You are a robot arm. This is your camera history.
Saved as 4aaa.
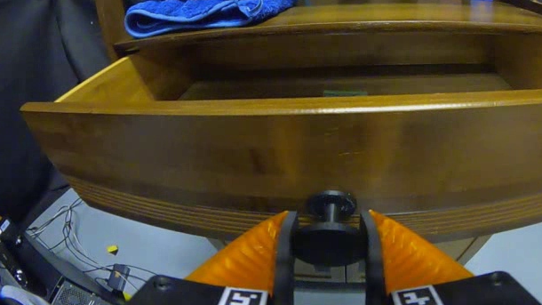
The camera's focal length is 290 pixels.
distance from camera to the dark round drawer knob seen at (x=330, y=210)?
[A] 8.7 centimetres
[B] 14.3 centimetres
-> B
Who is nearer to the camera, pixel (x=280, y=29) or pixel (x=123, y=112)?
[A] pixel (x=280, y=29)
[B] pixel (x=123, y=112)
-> B
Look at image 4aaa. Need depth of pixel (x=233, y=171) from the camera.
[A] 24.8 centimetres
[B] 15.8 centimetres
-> B
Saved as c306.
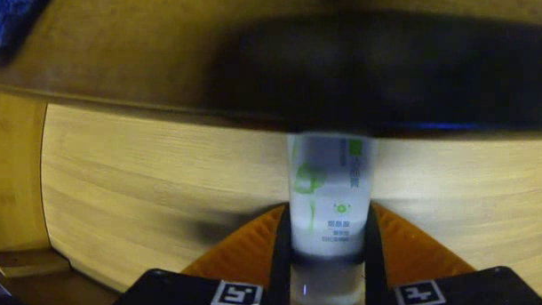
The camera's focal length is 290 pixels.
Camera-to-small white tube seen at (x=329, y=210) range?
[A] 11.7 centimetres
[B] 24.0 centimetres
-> A
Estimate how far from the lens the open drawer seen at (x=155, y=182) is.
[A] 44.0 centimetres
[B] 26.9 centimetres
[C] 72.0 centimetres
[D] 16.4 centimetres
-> D
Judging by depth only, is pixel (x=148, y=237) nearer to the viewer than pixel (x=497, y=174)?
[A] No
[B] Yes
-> A
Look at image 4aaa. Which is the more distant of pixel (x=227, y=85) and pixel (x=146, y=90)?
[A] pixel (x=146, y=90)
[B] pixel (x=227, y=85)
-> B
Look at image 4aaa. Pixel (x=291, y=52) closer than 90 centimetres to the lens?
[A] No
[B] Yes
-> B
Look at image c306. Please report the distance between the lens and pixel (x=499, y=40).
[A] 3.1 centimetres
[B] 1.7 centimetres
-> A
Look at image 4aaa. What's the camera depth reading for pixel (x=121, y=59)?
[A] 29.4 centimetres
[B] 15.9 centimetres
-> A
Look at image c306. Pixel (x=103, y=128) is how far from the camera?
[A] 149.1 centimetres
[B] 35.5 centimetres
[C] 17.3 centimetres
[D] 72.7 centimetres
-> C
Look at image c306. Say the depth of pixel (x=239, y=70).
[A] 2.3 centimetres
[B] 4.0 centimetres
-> B
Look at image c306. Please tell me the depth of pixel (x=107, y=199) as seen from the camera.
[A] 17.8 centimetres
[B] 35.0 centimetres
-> A
